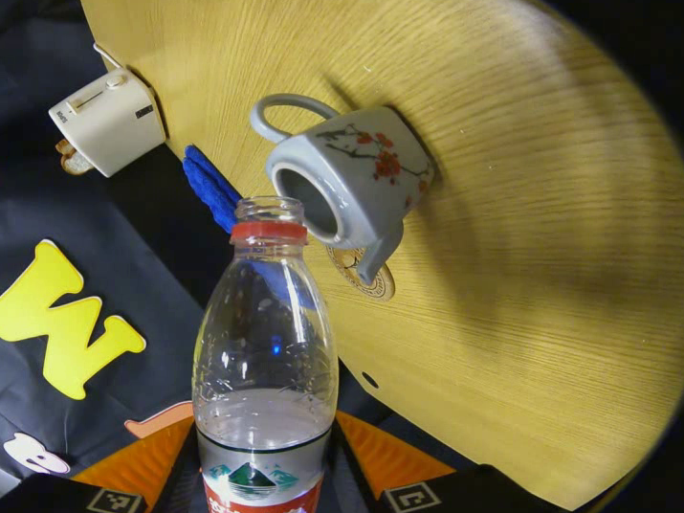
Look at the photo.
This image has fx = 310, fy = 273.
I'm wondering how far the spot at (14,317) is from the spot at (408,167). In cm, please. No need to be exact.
79 cm
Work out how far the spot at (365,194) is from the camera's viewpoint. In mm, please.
141 mm
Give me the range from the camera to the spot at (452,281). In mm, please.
244 mm
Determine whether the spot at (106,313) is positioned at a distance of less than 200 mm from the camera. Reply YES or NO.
NO
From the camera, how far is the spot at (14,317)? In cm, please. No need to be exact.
35 cm
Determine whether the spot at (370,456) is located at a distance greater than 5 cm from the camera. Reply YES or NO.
YES
